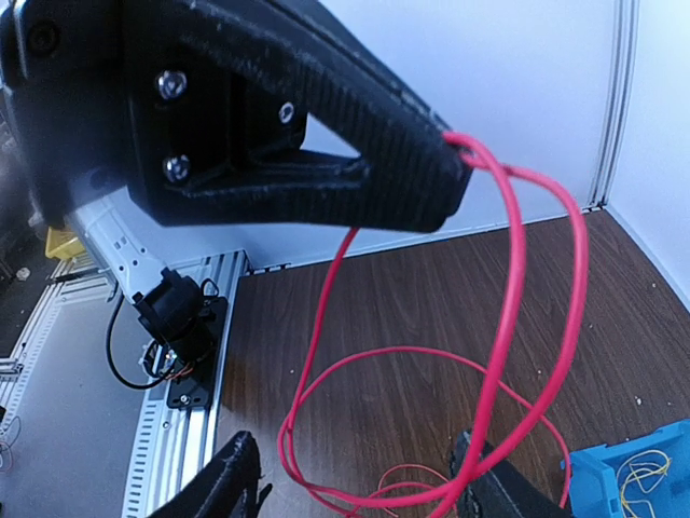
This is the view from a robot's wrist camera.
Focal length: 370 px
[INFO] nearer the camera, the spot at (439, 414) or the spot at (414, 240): spot at (439, 414)
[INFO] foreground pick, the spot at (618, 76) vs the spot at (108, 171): spot at (108, 171)
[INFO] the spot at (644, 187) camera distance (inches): 19.6
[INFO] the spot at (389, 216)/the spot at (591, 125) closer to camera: spot at (389, 216)
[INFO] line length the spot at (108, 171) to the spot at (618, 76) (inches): 27.8
